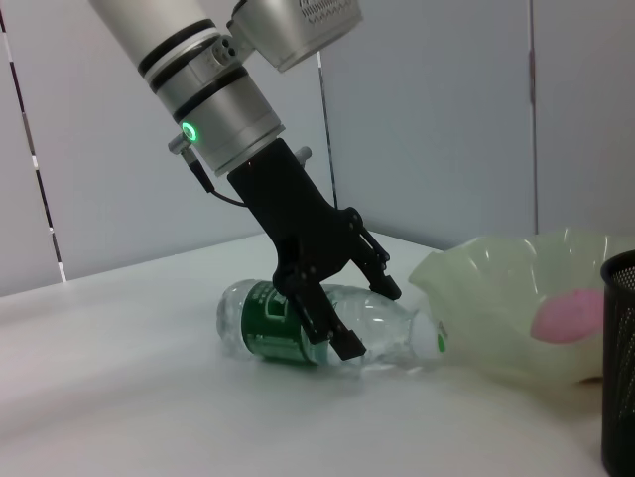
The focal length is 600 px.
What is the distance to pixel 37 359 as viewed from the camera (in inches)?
21.19

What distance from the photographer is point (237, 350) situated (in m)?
0.486

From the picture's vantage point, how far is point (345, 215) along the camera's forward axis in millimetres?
406

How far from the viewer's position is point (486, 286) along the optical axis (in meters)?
0.506

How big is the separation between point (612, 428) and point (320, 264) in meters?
0.186

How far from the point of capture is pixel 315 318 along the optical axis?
1.251 ft

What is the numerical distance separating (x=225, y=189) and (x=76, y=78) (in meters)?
0.235

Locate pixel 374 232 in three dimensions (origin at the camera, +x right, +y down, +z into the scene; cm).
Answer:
(7.2, -1.1, 85.4)

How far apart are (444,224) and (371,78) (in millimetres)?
216

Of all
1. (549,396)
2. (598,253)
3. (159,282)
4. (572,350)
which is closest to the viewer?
(572,350)

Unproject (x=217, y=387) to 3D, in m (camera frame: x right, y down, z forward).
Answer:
(-0.079, 0.110, 0.450)

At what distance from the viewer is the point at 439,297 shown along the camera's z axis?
1.412 feet

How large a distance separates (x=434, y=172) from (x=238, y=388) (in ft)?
1.239

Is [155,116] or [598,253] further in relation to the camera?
[155,116]

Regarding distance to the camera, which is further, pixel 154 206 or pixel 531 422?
pixel 154 206

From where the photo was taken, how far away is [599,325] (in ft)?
1.261

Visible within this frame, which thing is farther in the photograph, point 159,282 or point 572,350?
point 159,282

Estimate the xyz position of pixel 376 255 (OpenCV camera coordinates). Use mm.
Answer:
(38, 11, 433)

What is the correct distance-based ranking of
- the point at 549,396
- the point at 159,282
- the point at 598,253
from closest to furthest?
the point at 549,396 → the point at 598,253 → the point at 159,282

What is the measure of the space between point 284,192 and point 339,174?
533 millimetres

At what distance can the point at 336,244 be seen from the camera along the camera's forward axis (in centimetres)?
39.4

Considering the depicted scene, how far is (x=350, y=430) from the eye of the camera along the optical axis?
374 millimetres

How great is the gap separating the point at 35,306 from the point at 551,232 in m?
0.552
